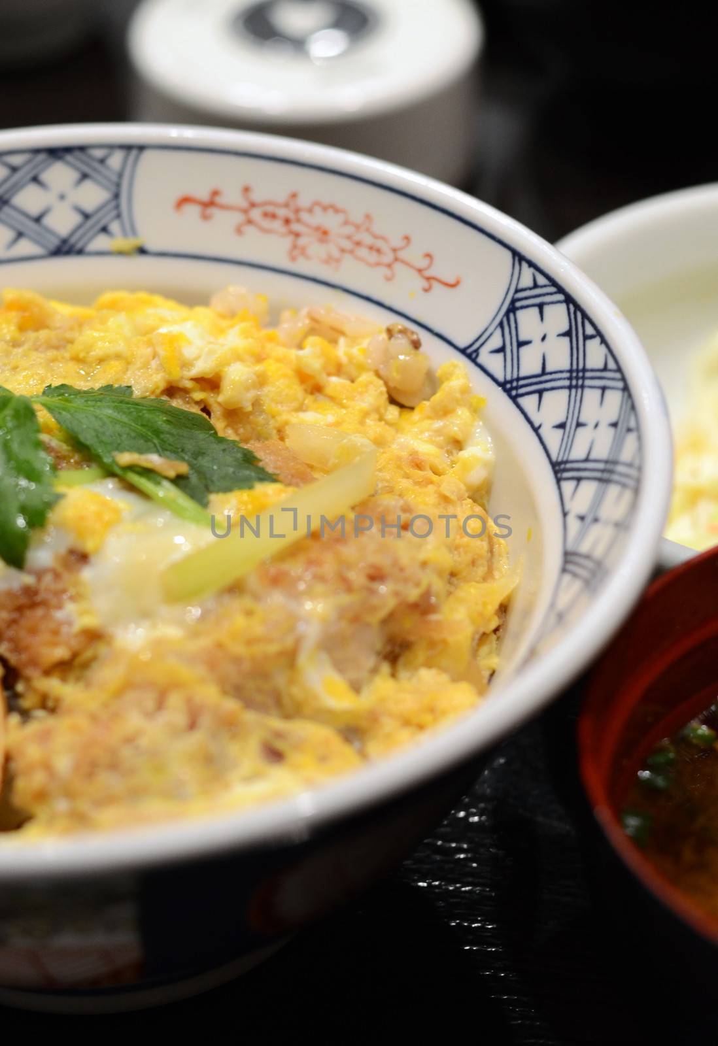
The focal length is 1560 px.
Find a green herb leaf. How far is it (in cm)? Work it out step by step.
Location: (153, 435)
Edges: (34, 397), (270, 481)
Size in pixels = sqrt((270 - 34)^2 + (481 - 397)^2) = 251 px
Real size ≈ 4.6 cm
Depth = focal length * real size / size in pixels = 1560 * 4.6 / 251 = 28.6 cm
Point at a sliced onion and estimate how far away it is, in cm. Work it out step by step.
Location: (271, 533)
Edges: (165, 595), (376, 465)
Size in pixels = sqrt((376 - 165)^2 + (595 - 465)^2) = 248 px
Real size ≈ 4.3 cm
Depth = focal length * real size / size in pixels = 1560 * 4.3 / 248 = 27.0 cm
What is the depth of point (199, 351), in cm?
30.7
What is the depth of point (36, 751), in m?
0.246
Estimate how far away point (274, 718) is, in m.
0.259
